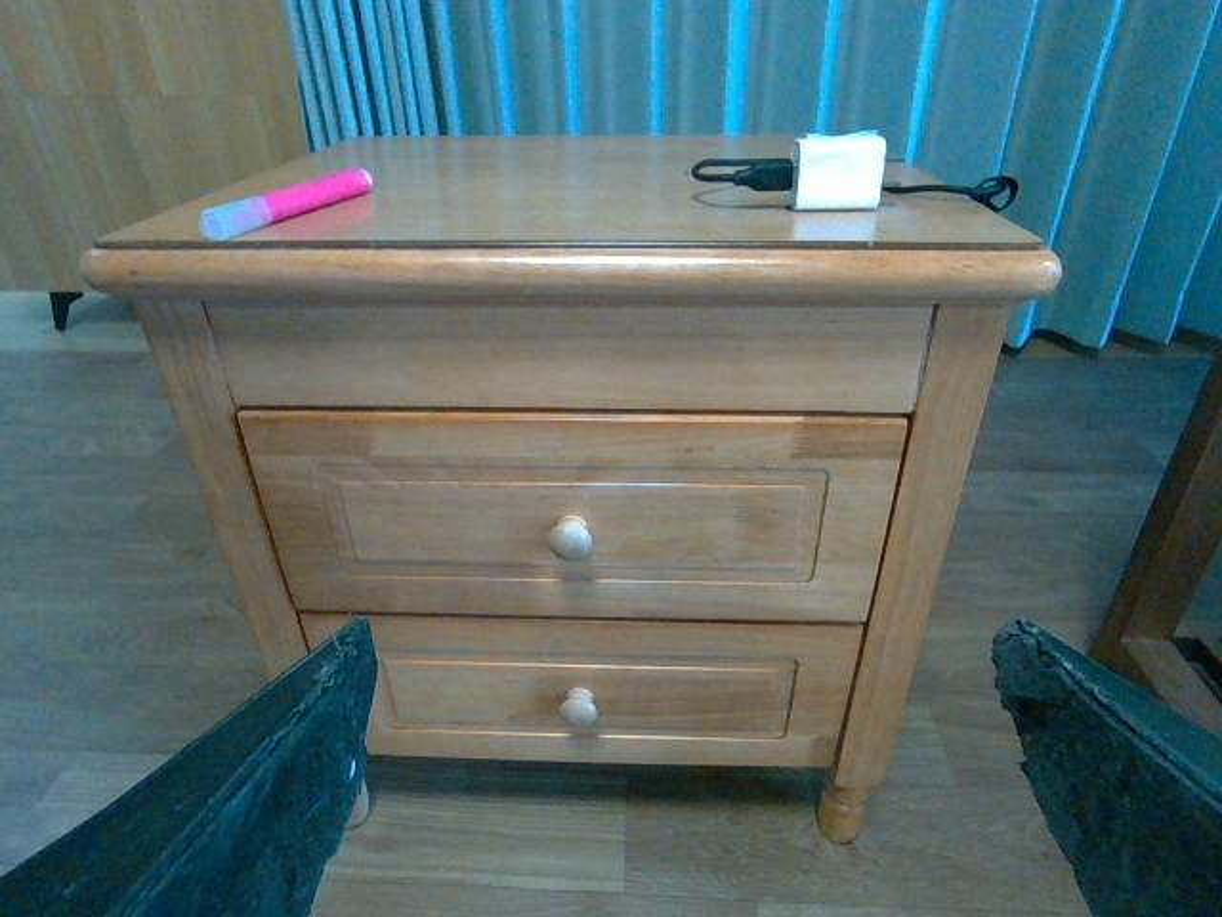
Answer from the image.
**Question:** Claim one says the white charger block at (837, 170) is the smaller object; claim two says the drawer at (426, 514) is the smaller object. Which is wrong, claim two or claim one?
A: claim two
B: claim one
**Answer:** A

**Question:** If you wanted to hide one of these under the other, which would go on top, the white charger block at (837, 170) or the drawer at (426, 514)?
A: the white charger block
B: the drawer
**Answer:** B

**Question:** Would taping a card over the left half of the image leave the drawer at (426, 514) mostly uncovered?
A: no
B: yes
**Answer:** A

